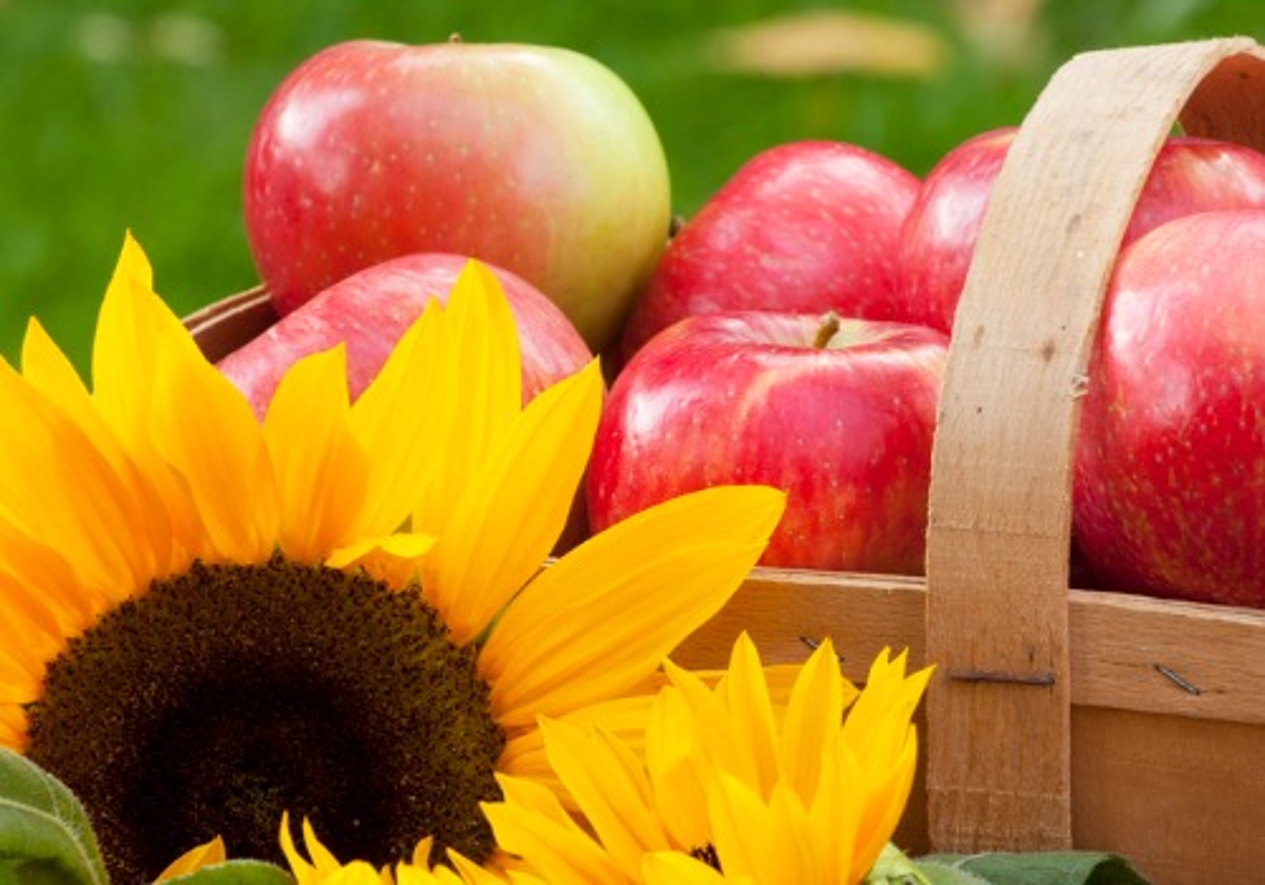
Next: the yellow petal at x=178, y=431 or the red apple at x=461, y=173, which is closer to the camera? Answer in a sentence.
=> The yellow petal is nearer the lens.
Kindly provide the distance between the yellow petal at x=178, y=431 and the red apple at x=461, y=173. Tell me briefly.
=> Looks like 6 inches.
